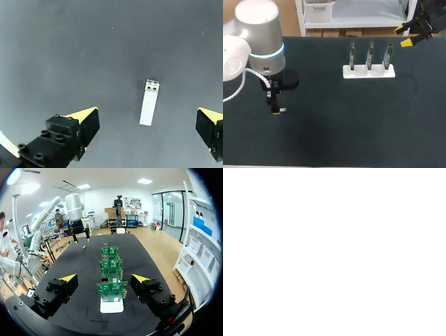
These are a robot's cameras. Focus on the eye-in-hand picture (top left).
Compute the depth of the optical module @ <149, 102> in camera coordinates.
Options: 11.8 inches | 5.7 inches | 51.2 inches | 24.6 inches
Answer: 5.7 inches
What's the depth to the spot at <63, 61>?
Options: 4.0 inches | 6.8 inches | 11.6 inches | 19.9 inches
Answer: 6.8 inches
How far does the camera sit from the spot at <189, 127>?
Options: 2.9 inches | 5.7 inches
Answer: 5.7 inches
